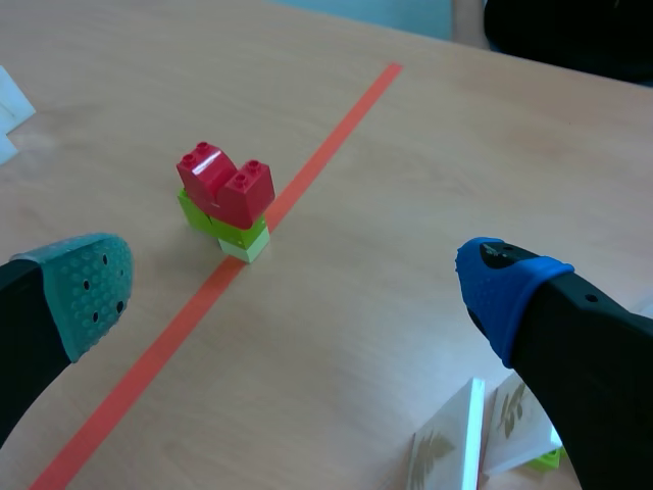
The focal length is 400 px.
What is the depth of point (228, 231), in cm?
33.0
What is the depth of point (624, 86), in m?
0.522
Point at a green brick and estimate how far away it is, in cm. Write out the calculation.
Position in the image: (198, 219)
Edges: (177, 197), (210, 233)
Apparent span = sqrt((210 - 177)**2 + (233 - 197)**2) = 49 px
Real span ~ 4.2 cm
Depth = focal length * real span / apparent span = 400 * 4.2 / 49 = 34.3 cm
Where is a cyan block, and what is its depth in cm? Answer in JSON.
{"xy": [16, 107], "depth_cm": 47.1}
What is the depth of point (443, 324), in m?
0.327
